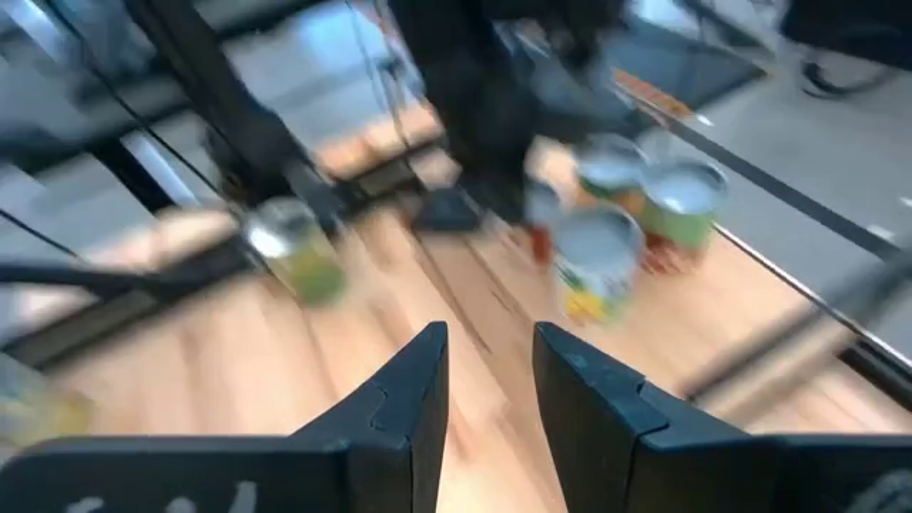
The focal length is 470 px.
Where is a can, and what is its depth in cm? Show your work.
Position in the image: (688, 185)
Endpoints: (655, 272), (696, 161)
Apparent span = √((696 − 655)² + (272 − 161)²) = 118 px
Physical span ≈ 9.9 cm
Distance from the camera = focal length × physical span / apparent span = 470 × 9.9 / 118 = 39.4 cm
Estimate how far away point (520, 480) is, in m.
0.371
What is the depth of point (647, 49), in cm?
226.1
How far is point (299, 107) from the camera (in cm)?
241.5
